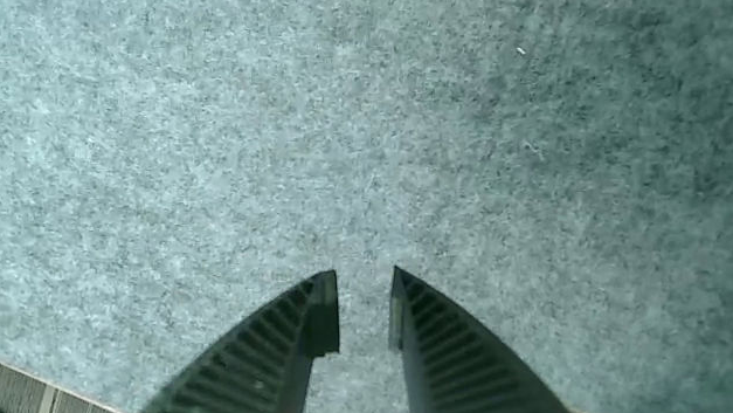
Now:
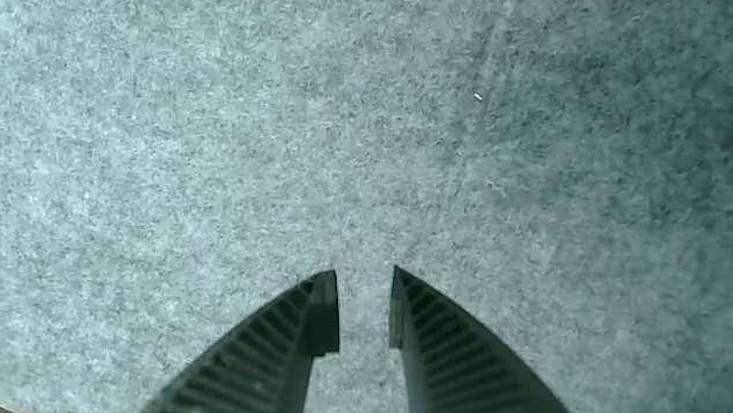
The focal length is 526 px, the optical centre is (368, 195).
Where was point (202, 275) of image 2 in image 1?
[213, 230]
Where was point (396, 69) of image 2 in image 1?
[434, 16]
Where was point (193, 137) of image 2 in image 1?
[208, 81]
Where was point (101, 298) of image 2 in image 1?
[102, 250]
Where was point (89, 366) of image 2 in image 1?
[88, 321]
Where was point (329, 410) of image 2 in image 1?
[340, 376]
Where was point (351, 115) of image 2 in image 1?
[382, 64]
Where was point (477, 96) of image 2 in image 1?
[520, 50]
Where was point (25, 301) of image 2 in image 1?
[20, 250]
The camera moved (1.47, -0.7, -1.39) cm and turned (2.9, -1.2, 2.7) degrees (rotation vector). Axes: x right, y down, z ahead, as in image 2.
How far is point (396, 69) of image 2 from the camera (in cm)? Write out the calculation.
Same point in image 1: (434, 16)
Lens distortion: small
With the camera's turn undone = (434, 16) rotated by (-2.9, 1.2, -2.7) degrees = (436, 42)
Shift in x = 436 − 396 = 40 px
Pixels from centre = 436 − 368 = 68 px
Depth = (focal length × move right − pixels from centre × move ahead) ÷ shift = (526 × 1.47 − 68 × (-1.39)) ÷ 40 = (773.22 − (-94.52)) ÷ 40 = 867.74 ÷ 40 = 21.7 cm
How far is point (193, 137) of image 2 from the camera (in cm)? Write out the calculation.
Same point in image 1: (208, 81)
Lens distortion: small
With the camera's turn undone = (208, 81) rotated by (-2.9, 1.2, -2.7) degrees = (217, 116)
Shift in x = 217 − 193 = 24 px
Pixels from centre = 217 − 368 = -151 px
Depth = (focal length × move right − pixels from centre × move ahead) ÷ shift = (526 × 1.47 − (-151) × (-1.39)) ÷ 24 = (773.22 − 209.89) ÷ 24 = 563.33 ÷ 24 = 23.5 cm
